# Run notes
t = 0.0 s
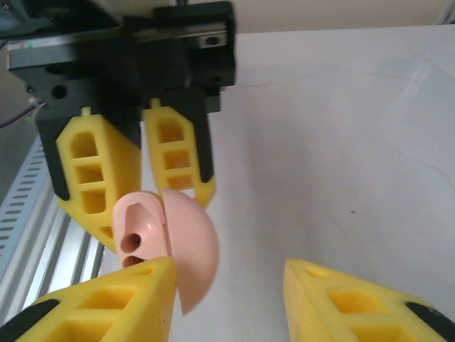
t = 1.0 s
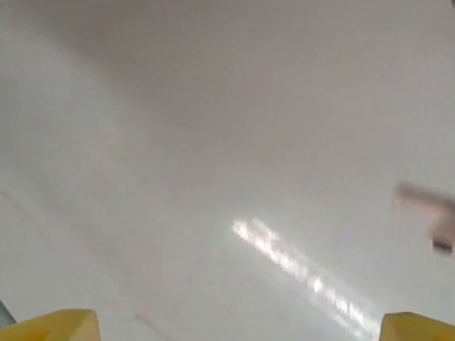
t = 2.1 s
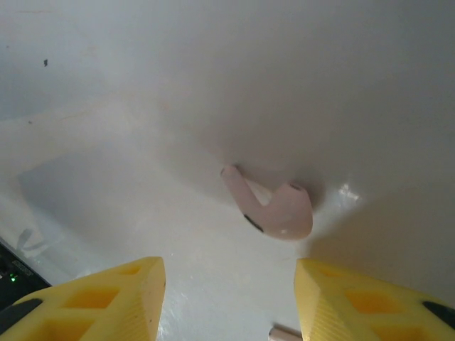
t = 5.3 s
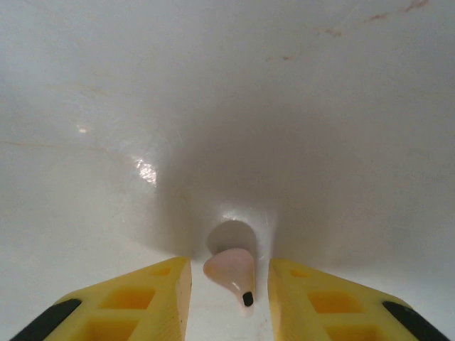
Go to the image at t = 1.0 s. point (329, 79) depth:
22.5 centimetres.
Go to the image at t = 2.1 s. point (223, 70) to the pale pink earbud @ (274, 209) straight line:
4.3 centimetres.
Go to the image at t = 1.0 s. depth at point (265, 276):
24.5 centimetres.
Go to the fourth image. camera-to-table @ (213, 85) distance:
7.3 centimetres.
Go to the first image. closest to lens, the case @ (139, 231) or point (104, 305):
Point (104, 305).
